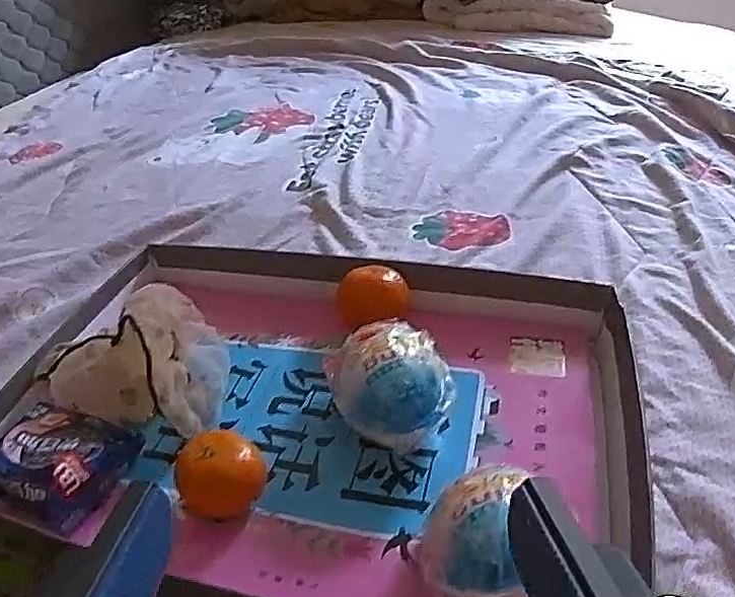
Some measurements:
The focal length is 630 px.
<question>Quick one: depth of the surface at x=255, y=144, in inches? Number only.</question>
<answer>23.3</answer>
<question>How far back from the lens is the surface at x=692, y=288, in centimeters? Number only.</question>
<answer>38.6</answer>
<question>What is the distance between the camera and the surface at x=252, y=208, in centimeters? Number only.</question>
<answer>49.2</answer>
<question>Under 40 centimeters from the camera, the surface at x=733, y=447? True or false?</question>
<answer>True</answer>
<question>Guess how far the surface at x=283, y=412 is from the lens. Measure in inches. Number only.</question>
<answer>11.9</answer>
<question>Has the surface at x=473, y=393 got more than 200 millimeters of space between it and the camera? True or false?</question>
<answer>True</answer>
